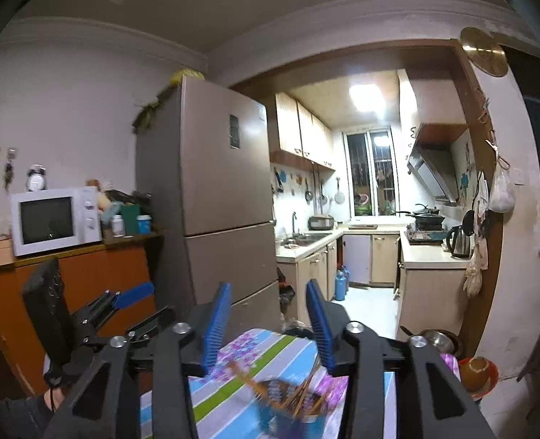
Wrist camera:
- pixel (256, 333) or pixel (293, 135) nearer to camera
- Pretty sure it's pixel (256, 333).
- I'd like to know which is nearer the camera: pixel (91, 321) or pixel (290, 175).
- Pixel (91, 321) is the nearer one.
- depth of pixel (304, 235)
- It's roughly 2.66 m from the lens.
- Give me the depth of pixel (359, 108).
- Estimated at 2.35 m.
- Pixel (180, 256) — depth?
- The camera is 0.85 m from pixel (180, 256).
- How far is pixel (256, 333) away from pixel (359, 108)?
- The distance is about 2.69 m.
